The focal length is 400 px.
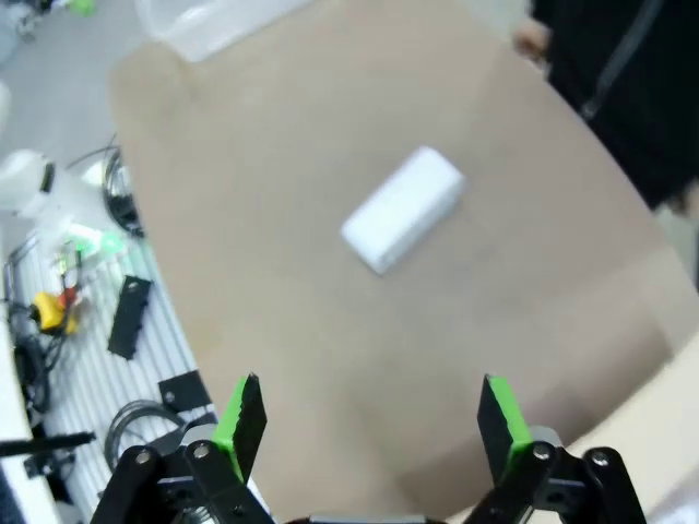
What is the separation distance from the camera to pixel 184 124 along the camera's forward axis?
0.546 meters

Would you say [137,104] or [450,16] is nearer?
[450,16]

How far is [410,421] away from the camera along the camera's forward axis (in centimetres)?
40.3

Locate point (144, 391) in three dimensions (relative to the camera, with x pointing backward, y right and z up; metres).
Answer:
(-0.615, -0.362, -0.211)

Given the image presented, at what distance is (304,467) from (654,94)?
609mm

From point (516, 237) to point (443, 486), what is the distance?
291 mm

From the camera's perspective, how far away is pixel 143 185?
53.4cm

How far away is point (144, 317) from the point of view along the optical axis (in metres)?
0.650

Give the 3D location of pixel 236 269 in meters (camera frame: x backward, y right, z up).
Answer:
(-0.476, -0.140, 0.003)

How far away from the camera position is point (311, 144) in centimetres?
49.8

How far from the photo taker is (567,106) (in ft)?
1.488

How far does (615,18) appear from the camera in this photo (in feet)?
1.097

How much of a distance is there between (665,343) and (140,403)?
78.8 cm

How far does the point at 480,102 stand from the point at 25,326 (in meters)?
1.014

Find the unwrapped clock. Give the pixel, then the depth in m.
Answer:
[402, 209], 0.383 m

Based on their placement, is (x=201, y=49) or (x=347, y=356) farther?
(x=201, y=49)

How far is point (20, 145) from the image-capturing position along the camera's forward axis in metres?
1.875

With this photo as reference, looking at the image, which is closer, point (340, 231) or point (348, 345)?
point (348, 345)
